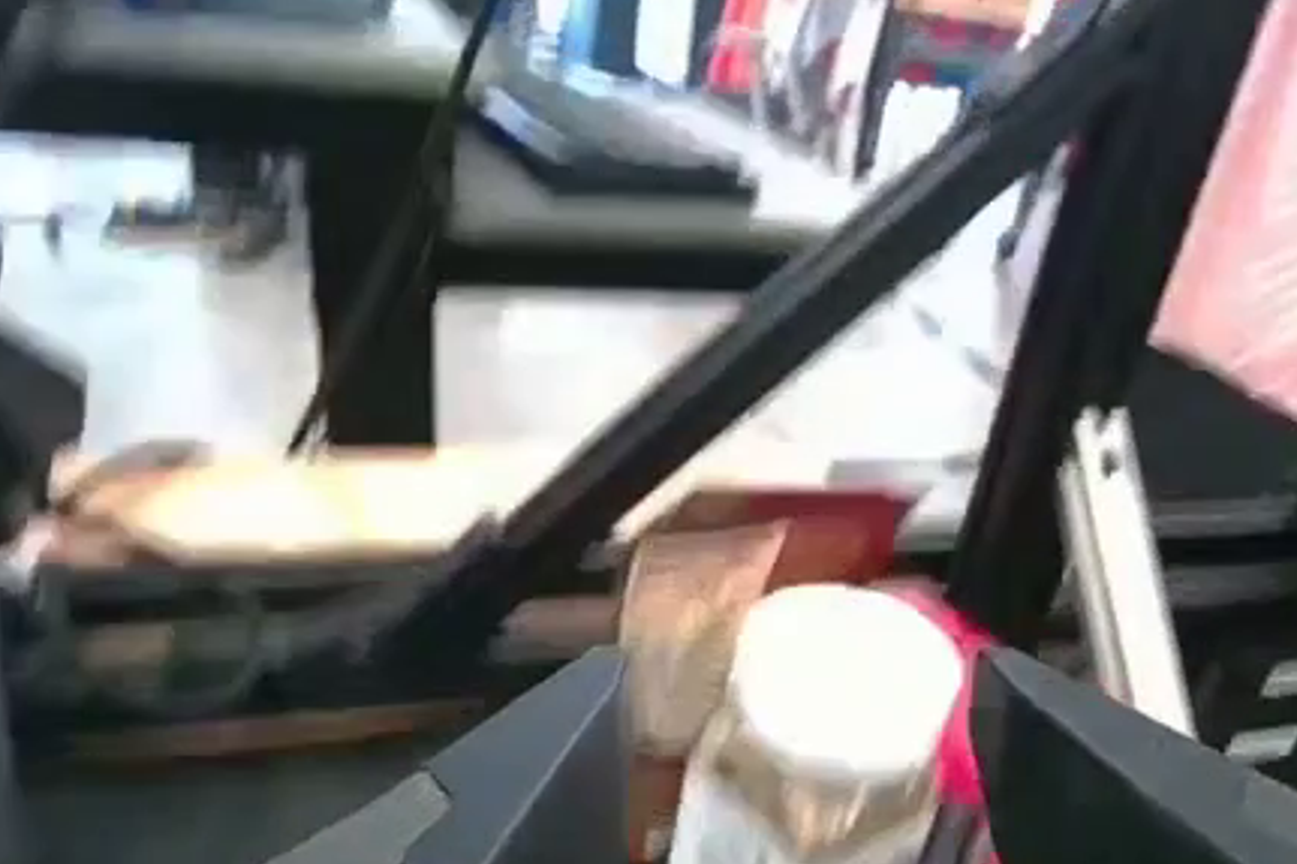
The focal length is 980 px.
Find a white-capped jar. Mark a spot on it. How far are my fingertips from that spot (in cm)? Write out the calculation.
Where the fingertips would meet: pixel (799, 707), depth ≈ 11.0 cm
White-capped jar: pixel (804, 814), depth ≈ 19.2 cm
Ahead = object depth - fingertip depth = 19.2 - 11.0 = 8.2 cm
Right of the fingertips ≈ 0.9 cm
Down from the fingertips ≈ 3.6 cm
Distance = √(ahead² + right² + down²) = √(8.2² + 0.9² + 3.6²) = 9.0 cm
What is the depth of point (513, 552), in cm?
30.3
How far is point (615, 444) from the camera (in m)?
0.302
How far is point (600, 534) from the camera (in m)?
0.308
